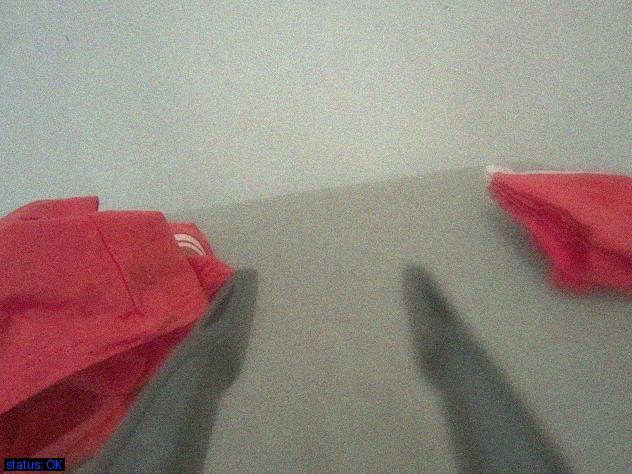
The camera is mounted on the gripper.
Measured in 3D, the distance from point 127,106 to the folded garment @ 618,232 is sixty-seven centimetres.
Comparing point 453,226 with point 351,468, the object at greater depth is point 453,226.
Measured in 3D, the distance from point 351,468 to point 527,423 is fourteen centimetres.
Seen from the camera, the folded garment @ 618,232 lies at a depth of twenty-two centimetres.
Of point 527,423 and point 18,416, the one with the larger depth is point 18,416.
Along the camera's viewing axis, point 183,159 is sixty-six centimetres out.
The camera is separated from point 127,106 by sixty-two centimetres.
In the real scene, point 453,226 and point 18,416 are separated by thirty-four centimetres, point to point.
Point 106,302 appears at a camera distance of twenty-one centimetres.
